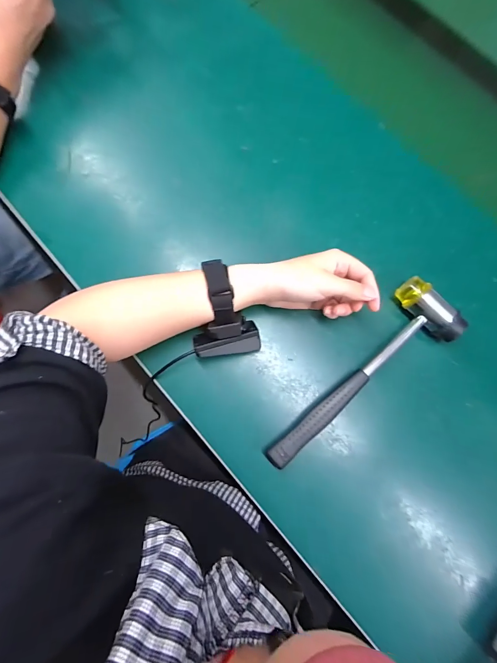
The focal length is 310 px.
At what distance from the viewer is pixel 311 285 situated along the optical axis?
0.305 m

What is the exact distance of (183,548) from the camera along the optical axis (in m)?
0.142

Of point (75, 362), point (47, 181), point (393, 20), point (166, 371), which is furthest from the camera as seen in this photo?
point (393, 20)

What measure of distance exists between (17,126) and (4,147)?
1.36 inches

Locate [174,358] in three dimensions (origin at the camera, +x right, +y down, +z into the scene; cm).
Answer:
(-8.4, 3.1, 35.0)

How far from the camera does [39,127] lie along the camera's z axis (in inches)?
16.25

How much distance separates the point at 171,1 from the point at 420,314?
56.5 cm

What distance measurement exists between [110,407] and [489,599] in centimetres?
74.1

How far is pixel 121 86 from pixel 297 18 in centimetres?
30.9

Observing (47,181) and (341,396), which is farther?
(47,181)

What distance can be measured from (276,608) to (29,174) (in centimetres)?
53.5

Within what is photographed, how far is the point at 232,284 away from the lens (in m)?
0.310

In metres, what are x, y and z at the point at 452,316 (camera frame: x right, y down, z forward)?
(0.216, -0.016, 0.328)

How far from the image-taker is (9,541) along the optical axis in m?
0.119

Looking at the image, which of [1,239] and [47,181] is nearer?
[47,181]

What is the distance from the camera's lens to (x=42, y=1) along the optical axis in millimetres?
366

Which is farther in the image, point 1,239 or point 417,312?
point 1,239

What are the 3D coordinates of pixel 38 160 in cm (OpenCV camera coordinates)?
(-28.3, -23.0, 41.7)

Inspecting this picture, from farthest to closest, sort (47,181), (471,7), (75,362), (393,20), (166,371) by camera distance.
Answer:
(471,7) → (393,20) → (47,181) → (166,371) → (75,362)

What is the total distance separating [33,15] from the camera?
365 mm

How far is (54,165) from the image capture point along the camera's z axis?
0.427m

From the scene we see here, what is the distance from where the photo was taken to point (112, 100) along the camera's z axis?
43.7 centimetres

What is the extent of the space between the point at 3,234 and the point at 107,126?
31.7 cm
